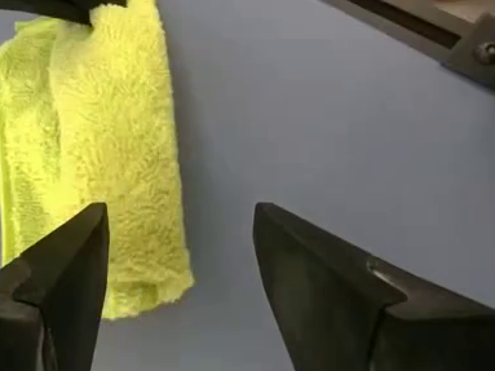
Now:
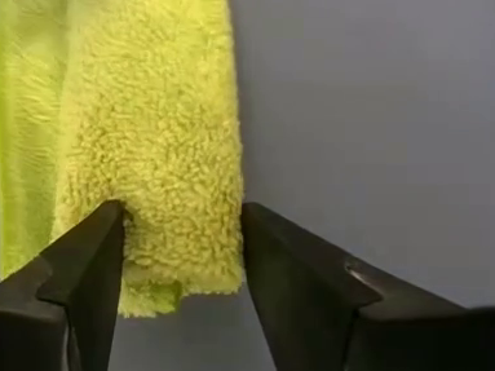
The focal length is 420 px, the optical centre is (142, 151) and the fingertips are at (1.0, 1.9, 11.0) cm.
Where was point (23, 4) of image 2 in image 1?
[15, 85]
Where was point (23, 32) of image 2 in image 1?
[17, 108]
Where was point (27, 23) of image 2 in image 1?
[19, 101]
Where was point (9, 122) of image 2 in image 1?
[11, 182]
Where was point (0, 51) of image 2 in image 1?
[0, 123]
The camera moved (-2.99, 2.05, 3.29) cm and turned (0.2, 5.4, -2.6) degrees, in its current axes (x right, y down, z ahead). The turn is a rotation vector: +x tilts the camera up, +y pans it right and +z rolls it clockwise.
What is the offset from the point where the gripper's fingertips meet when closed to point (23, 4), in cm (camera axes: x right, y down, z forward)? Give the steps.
In image 1: (15, 85)
Lens distortion: small
Corrected for the turn = (15, 85) rotated by (-0.2, -5.4, 2.6) degrees = (-26, 78)
Disparity in y = 78 − 4 = 74 px
Pixels from centre = 78 − 151 = -73 px
Depth = (focal length × move down − pixels from centre × move ahead) ÷ disparity = (420 × 2.05 − (-73) × 3.29) ÷ 74 = (861 − (-240.17)) ÷ 74 = 1101.17 ÷ 74 = 14.9 cm
Right of the camera = (x − centre x) × depth ÷ focal length = (23 − 142) × 14.9 ÷ 420 = -4.2 cm
Down from the camera = (y − centre y) × depth ÷ focal length = (4 − 151) × 14.9 ÷ 420 = -5.2 cm
From the fingertips = (right, down, depth) − fingertips = (-4.2, -5.2, 14.9) − (1.0, 1.9, 11.0) = (-5.2, -7.1, 3.9) cm
If I closed now, would that point be between the fingertips? no
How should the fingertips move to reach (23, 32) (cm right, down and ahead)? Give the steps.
In image 1: (17, 108)
Lens distortion: small
Corrected for the turn = (17, 108) rotated by (-0.2, -5.4, 2.6) degrees = (-25, 101)
Disparity in y = 101 − 32 = 69 px
Pixels from centre = 101 − 151 = -50 px
Depth = (focal length × move down − pixels from centre × move ahead) ÷ disparity = (420 × 2.05 − (-50) × 3.29) ÷ 69 = (861 − (-164.5)) ÷ 69 = 1025.5 ÷ 69 = 14.9 cm
Right of the camera = (x − centre x) × depth ÷ focal length = (23 − 142) × 14.9 ÷ 420 = -4.2 cm
Down from the camera = (y − centre y) × depth ÷ focal length = (32 − 151) × 14.9 ÷ 420 = -4.2 cm
From the fingertips = (right, down, depth) − fingertips = (-4.2, -4.2, 14.9) − (1.0, 1.9, 11.0) = (-5.2, -6.1, 3.9) cm
If I closed now, would that point be between the fingertips? no
